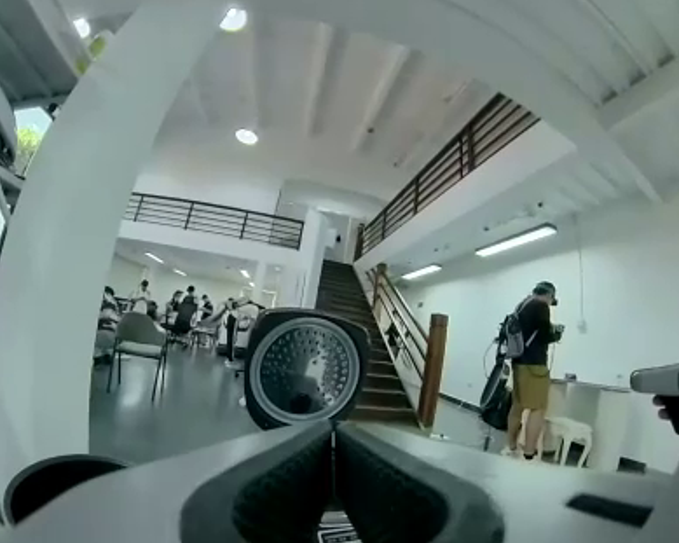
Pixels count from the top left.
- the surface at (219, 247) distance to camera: 568.2 centimeters
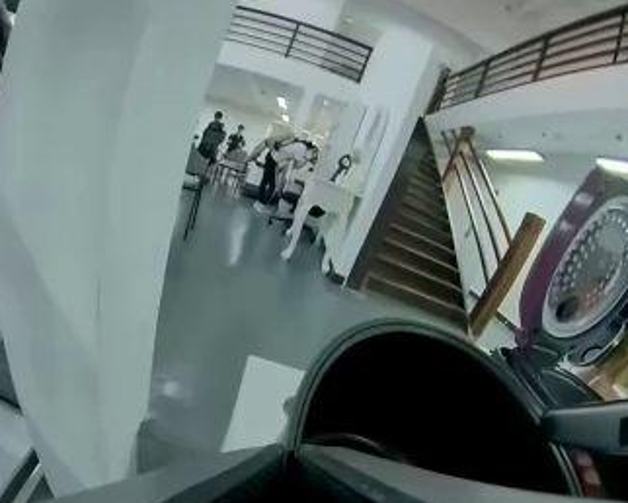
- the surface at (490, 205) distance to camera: 316.5 centimeters
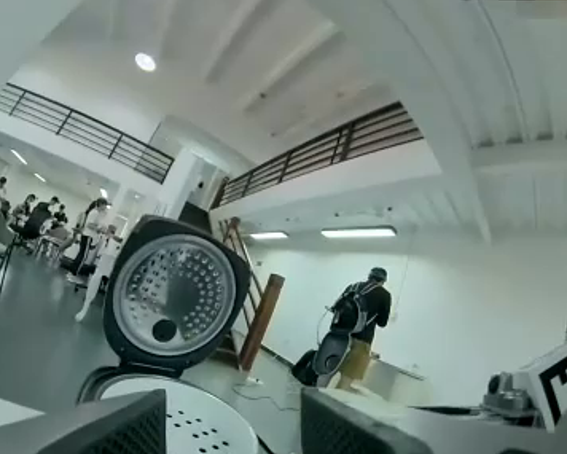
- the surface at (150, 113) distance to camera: 513.7 centimeters
